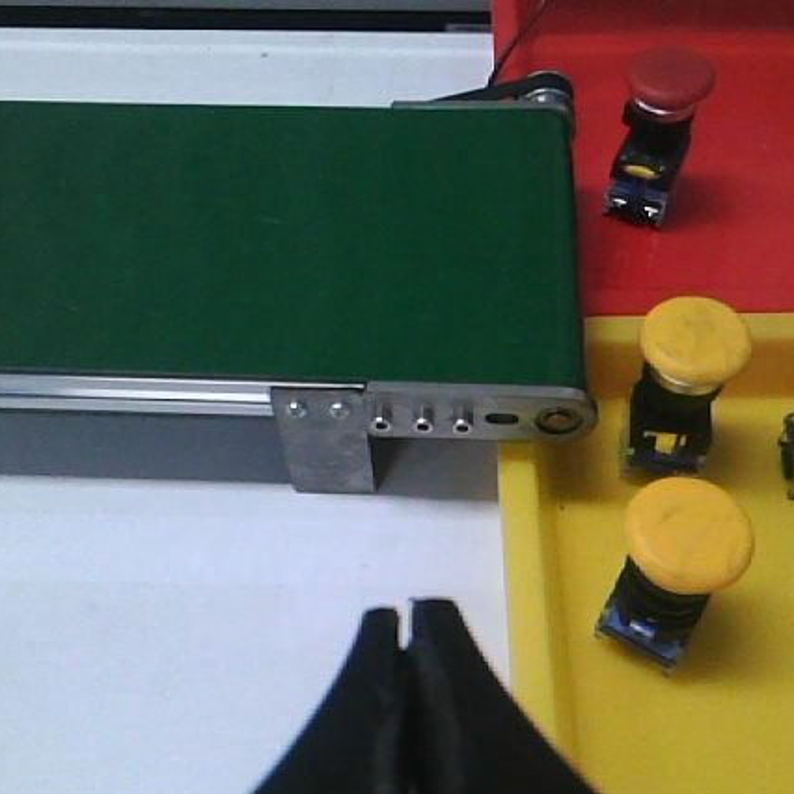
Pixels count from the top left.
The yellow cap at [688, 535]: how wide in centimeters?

3.6 cm.

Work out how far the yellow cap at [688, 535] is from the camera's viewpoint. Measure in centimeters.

27.2 cm.

